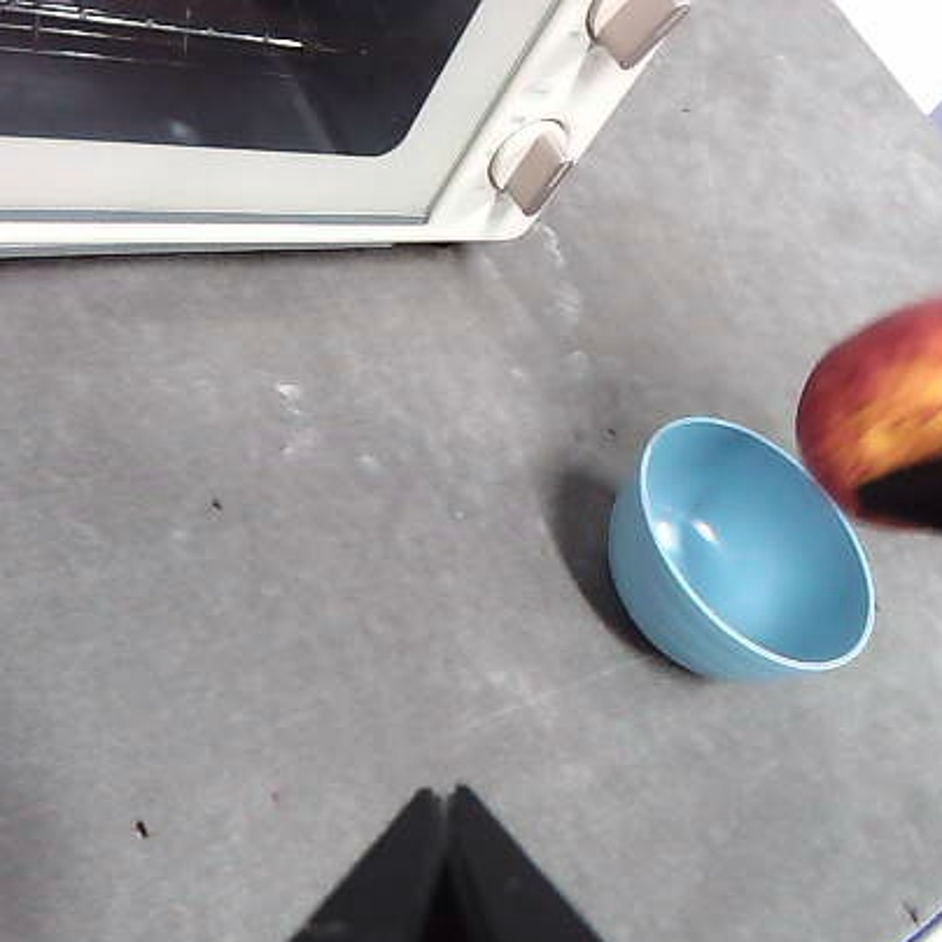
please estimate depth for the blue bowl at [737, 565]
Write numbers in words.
fifty centimetres
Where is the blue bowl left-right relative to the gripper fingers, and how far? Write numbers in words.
fourteen centimetres to the right
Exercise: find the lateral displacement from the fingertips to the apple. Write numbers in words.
thirteen centimetres to the right
